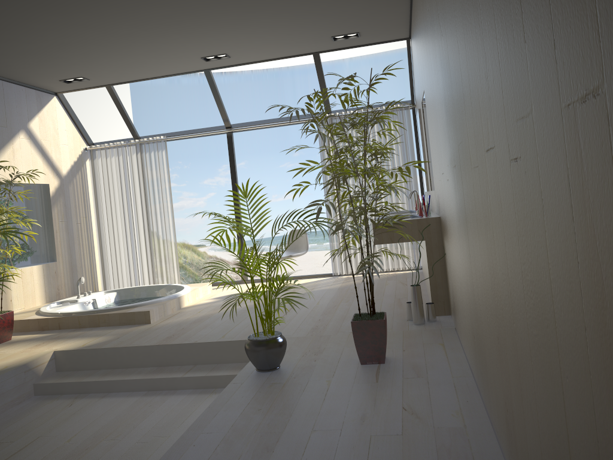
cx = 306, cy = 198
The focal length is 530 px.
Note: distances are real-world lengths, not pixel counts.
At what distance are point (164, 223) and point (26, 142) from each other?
1.95 meters

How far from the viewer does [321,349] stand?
3558 millimetres

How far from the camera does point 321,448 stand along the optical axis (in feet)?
6.99

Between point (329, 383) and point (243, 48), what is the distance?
4.07 m

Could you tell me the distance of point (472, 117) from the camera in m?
1.84

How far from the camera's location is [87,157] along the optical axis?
7445 millimetres

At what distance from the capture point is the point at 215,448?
87.7 inches

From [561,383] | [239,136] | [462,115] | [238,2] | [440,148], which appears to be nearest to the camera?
[561,383]

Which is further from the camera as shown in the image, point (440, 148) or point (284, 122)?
point (284, 122)

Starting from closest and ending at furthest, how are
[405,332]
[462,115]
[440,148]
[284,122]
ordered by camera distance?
[462,115], [440,148], [405,332], [284,122]

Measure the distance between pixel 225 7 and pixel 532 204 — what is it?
4.06 metres

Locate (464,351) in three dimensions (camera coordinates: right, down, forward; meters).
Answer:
(0.96, 0.93, 3.22)

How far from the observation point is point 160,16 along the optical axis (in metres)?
4.66

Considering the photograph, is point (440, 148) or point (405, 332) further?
point (405, 332)

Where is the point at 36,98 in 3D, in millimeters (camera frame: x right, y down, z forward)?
(-3322, -1224, 6514)

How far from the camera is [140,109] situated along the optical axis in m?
16.3

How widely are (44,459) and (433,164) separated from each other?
334 cm

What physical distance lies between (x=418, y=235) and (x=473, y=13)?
2.75 metres

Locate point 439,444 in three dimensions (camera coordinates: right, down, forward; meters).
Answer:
(0.52, 0.96, 2.06)

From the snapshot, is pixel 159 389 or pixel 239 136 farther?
pixel 239 136

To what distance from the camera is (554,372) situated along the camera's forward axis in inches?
41.8

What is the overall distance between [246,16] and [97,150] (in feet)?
11.8

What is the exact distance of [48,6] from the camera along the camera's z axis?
13.8 ft
